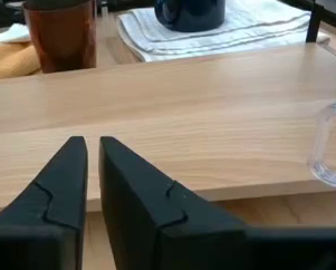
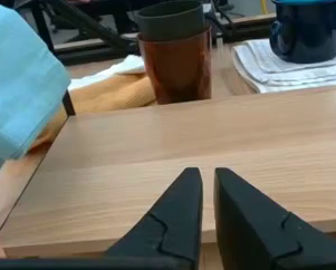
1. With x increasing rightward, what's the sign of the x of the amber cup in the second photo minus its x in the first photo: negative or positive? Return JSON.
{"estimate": "positive"}
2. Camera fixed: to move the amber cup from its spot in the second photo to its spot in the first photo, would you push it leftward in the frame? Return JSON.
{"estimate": "yes"}
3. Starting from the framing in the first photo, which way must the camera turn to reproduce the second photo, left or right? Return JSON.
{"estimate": "left"}
